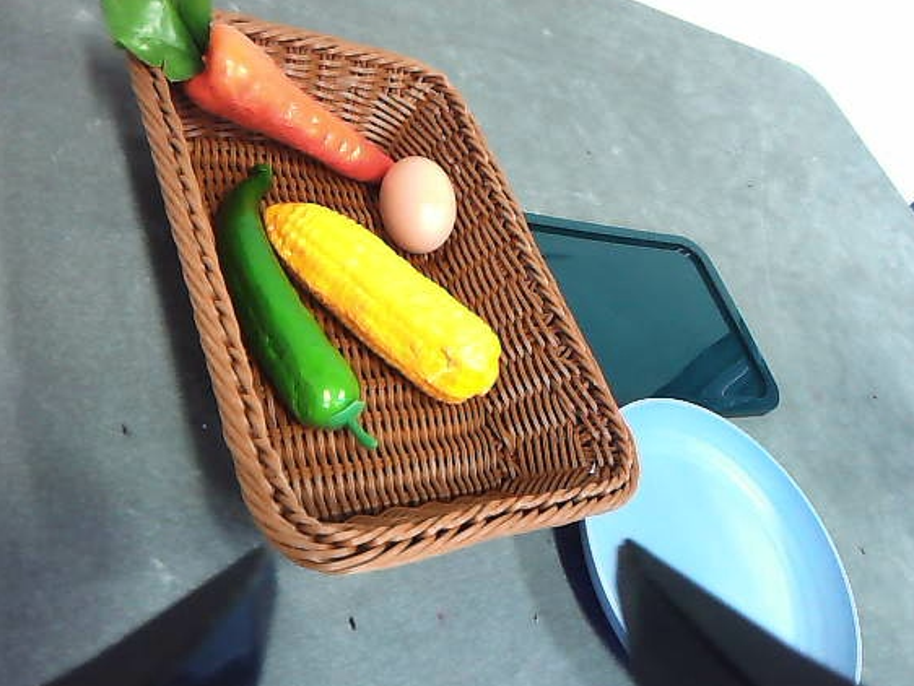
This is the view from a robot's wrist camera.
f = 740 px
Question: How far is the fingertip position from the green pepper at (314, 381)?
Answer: 8.2in.

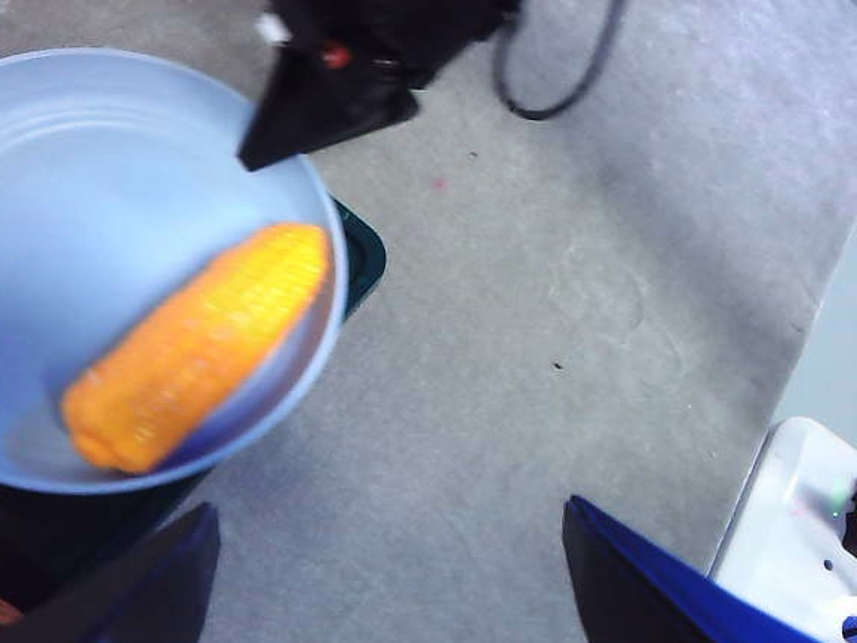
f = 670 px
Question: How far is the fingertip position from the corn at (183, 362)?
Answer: 7.1in.

